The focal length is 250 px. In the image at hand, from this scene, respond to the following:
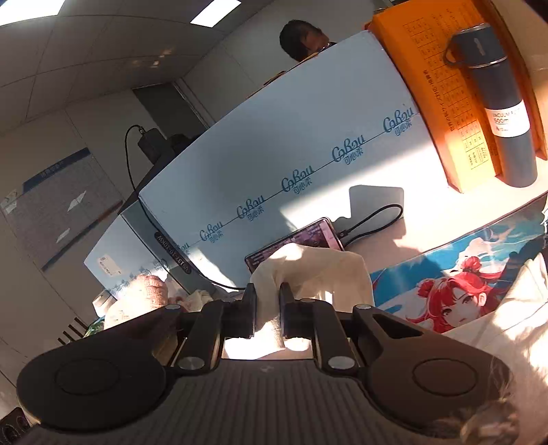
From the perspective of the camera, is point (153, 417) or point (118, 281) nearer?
point (153, 417)

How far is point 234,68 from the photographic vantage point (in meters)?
3.402

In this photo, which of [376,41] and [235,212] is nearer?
[376,41]

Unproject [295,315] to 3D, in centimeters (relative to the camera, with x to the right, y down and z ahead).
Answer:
(1.1, 3.3, 9.0)

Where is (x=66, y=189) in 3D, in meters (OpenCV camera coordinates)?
(-1.851, -0.339, 1.799)

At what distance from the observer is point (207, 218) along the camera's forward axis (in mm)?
413

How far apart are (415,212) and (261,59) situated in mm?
3809

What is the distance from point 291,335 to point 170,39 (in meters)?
3.422

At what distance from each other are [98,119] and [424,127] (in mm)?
3138

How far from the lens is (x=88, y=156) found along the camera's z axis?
2.090m

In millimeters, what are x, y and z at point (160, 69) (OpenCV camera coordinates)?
(-1534, -2251, 2924)

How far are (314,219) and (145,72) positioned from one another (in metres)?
3.538

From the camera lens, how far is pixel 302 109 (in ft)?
1.030

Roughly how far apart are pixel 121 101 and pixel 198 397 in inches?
142.66

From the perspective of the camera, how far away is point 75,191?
188.0 centimetres

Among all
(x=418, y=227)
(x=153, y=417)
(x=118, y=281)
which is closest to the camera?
(x=153, y=417)

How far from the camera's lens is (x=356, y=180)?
0.350m

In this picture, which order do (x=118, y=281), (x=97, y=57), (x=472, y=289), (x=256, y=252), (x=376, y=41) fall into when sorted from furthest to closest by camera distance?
(x=97, y=57) > (x=118, y=281) > (x=256, y=252) > (x=376, y=41) > (x=472, y=289)

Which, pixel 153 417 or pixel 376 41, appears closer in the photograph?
pixel 153 417

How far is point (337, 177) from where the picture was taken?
0.352 metres

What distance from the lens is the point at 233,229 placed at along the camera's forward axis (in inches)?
16.42

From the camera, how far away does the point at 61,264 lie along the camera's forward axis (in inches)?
61.94

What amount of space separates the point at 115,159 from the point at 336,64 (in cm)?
277.5
